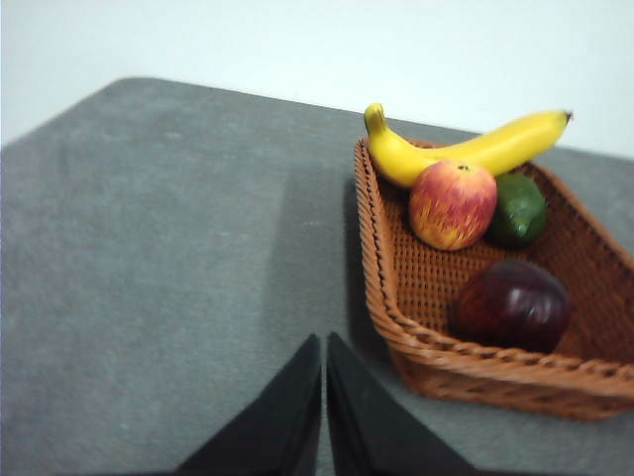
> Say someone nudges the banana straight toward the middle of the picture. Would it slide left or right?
Left
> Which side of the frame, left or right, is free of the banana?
Left
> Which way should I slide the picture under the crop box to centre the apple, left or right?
Left
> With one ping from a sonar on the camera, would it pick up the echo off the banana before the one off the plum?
No
